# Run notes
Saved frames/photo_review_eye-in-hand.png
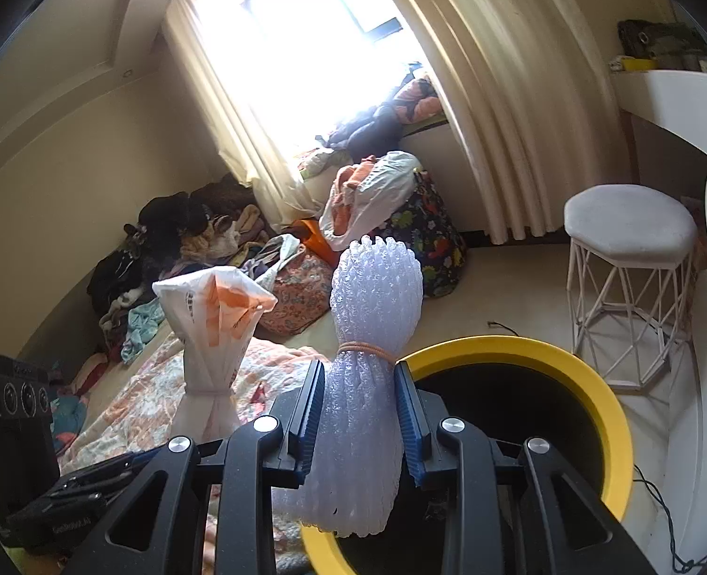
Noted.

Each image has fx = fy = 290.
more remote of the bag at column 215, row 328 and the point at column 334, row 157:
point at column 334, row 157
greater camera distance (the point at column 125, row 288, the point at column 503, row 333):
point at column 125, row 288
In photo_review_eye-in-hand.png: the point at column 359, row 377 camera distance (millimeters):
111
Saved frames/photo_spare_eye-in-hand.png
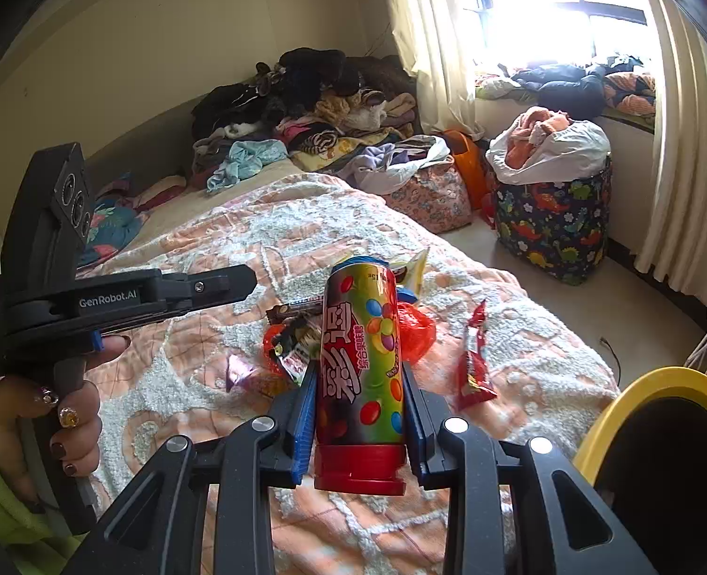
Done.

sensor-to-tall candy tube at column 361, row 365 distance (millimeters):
97
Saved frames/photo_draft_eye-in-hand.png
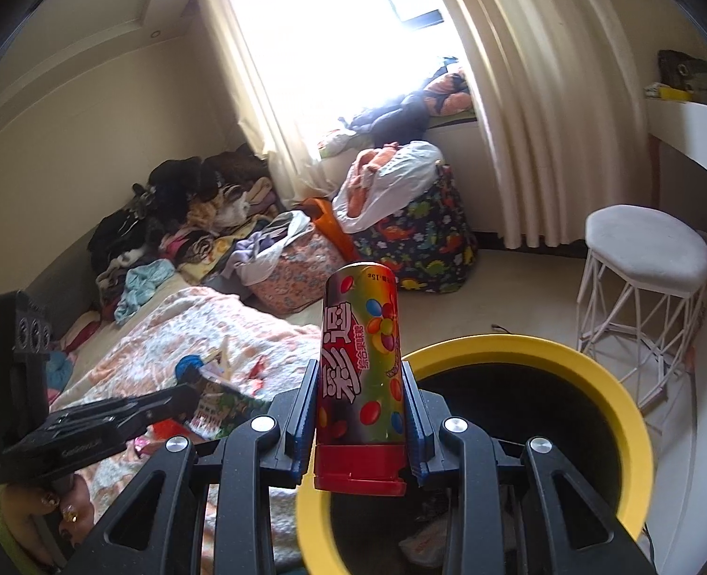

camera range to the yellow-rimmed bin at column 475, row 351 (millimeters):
252
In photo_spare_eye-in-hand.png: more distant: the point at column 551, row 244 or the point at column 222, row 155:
point at column 222, row 155
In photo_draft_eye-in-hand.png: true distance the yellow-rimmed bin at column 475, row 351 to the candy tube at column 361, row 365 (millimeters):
194
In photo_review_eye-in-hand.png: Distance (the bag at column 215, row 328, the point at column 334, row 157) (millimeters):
1611
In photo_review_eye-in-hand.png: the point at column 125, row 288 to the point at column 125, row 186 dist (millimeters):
1151
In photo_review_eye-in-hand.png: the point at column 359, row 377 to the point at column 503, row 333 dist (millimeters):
949
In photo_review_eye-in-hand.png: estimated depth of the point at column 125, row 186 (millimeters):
1856
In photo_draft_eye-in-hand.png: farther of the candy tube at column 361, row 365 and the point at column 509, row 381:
point at column 509, row 381
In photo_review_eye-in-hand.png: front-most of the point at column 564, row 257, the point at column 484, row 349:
point at column 484, row 349
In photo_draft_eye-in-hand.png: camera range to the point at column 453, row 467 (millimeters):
63
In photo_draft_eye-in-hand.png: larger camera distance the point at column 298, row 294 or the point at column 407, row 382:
point at column 298, row 294
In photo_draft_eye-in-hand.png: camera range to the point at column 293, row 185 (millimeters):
1719
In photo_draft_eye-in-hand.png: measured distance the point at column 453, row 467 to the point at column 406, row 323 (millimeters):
1108
